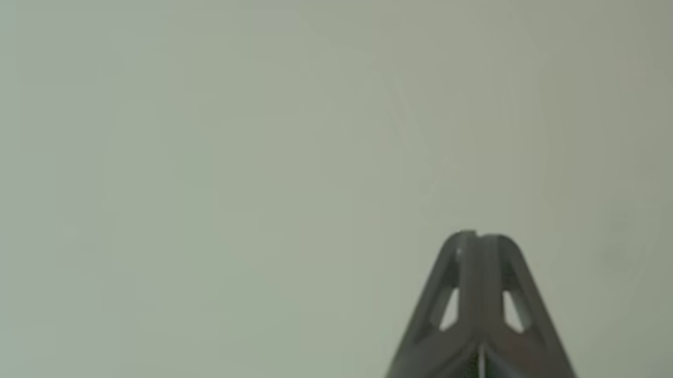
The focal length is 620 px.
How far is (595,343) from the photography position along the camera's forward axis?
31.55 inches

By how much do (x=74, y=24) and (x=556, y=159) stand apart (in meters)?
0.498

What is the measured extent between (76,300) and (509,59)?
1.896ft

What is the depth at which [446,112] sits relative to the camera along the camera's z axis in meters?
0.649

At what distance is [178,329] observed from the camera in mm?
818

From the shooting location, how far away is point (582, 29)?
23.08 inches

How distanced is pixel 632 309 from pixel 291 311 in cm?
44.5

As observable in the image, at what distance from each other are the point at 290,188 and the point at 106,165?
189 millimetres

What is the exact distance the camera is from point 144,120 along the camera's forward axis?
2.211ft

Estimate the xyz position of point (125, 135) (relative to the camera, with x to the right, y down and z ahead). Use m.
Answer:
(-0.211, -0.054, 0.684)

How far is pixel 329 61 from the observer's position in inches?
24.89

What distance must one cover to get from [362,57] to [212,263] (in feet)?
1.012

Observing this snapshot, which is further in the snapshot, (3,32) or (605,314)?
(605,314)

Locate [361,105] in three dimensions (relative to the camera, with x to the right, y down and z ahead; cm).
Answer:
(2.7, -8.6, 65.4)

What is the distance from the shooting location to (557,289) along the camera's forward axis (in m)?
0.755

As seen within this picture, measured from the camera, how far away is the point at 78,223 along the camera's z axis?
742 mm

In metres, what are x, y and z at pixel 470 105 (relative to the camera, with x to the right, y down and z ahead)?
(0.141, -0.088, 0.642)

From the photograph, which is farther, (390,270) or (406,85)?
(390,270)

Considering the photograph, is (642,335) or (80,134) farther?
(642,335)

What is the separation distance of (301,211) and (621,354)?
49.2 centimetres

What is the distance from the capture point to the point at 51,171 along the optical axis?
710mm
